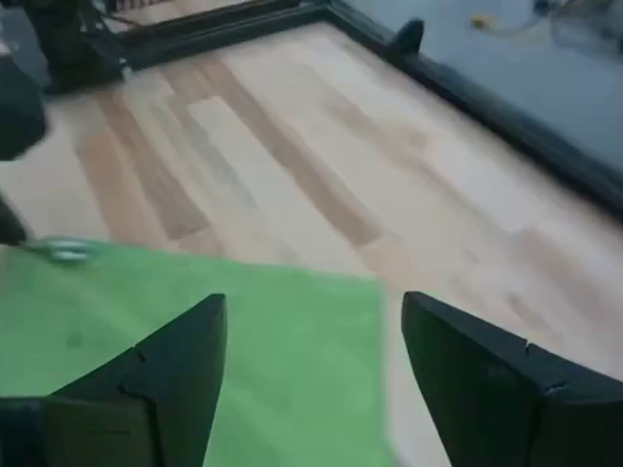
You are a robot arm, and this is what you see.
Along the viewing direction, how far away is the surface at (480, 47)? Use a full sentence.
Along the camera's viewing axis, the surface at (480, 47) is 247.3 centimetres out.
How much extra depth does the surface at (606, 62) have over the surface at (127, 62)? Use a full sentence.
From the viewpoint, the surface at (606, 62) is farther than the surface at (127, 62) by approximately 190.0 centimetres.
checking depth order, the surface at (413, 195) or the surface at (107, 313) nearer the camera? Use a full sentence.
Of the surface at (413, 195) and the surface at (107, 313), the lower depth value goes to the surface at (107, 313).
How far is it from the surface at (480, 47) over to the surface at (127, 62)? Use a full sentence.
Measured point to point, the surface at (480, 47) and the surface at (127, 62) are 244.6 centimetres apart.
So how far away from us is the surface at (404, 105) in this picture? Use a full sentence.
The distance between the lens and the surface at (404, 105) is 50.4 centimetres.
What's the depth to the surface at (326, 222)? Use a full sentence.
The depth of the surface at (326, 222) is 37.9 centimetres.
